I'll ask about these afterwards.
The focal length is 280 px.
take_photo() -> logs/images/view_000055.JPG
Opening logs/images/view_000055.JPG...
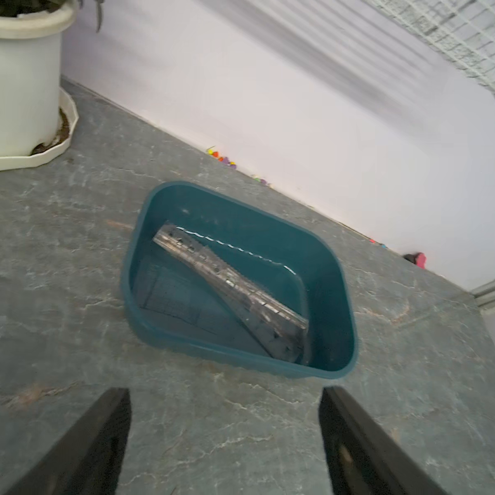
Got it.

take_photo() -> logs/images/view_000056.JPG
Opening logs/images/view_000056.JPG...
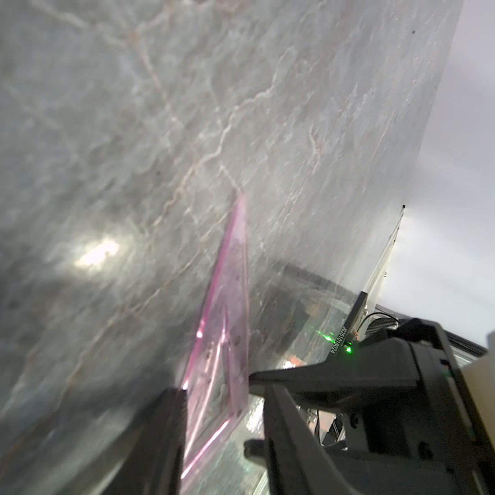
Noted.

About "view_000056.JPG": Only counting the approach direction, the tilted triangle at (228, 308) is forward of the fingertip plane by 0.9 in.
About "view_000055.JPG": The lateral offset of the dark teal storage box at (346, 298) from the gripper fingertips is 5.7 in right.
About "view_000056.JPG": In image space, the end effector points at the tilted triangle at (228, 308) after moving up.
